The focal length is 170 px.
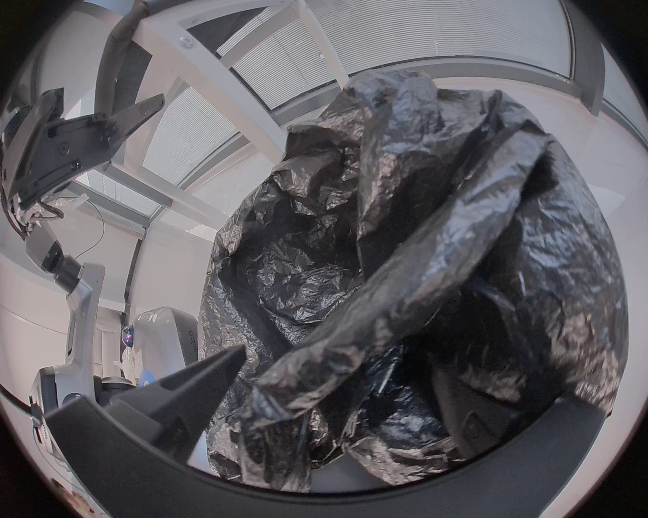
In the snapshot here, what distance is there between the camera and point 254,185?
0.622m

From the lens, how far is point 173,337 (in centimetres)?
20.0

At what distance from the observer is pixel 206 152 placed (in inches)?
34.87

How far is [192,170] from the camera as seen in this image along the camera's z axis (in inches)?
40.79

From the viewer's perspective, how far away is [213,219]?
41.4 centimetres

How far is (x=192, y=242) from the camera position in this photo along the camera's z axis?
0.757m

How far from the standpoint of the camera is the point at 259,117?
13.8cm

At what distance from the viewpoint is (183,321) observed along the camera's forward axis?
235 mm

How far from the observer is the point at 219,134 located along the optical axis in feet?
2.515
